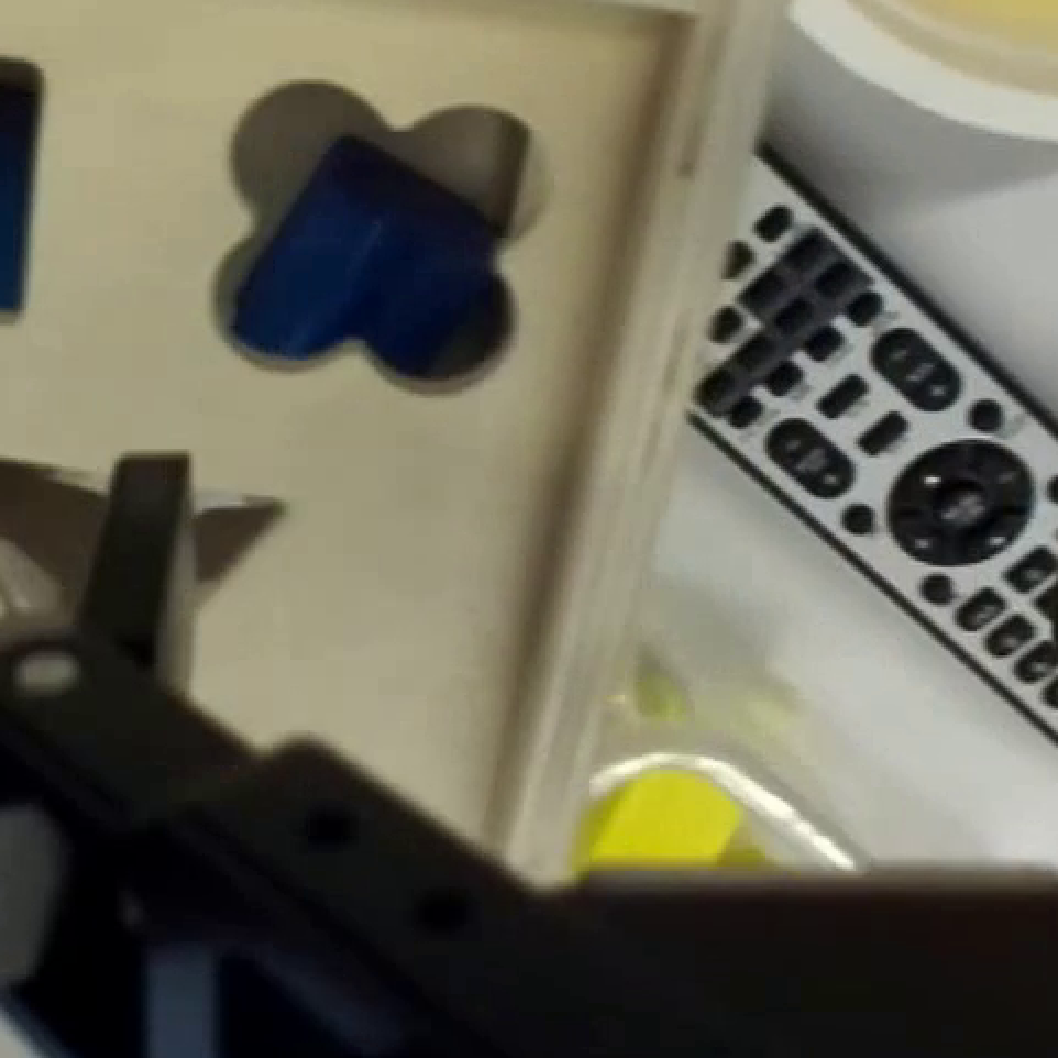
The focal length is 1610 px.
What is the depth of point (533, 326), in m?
0.19
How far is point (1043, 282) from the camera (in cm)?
33.2
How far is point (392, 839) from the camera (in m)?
0.09
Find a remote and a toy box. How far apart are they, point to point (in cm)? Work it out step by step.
Remote: pixel (962, 500), depth ~ 33.1 cm
Toy box: pixel (135, 194), depth ~ 19.3 cm
Difference in the image plane ~ 16.2 cm
Depth difference = 33.1 - 19.3 = 13.8 cm
Straight-line distance = sqrt(difference in the image plane**2 + depth difference**2) = sqrt(16.2**2 + 13.8**2) = 21.3 cm
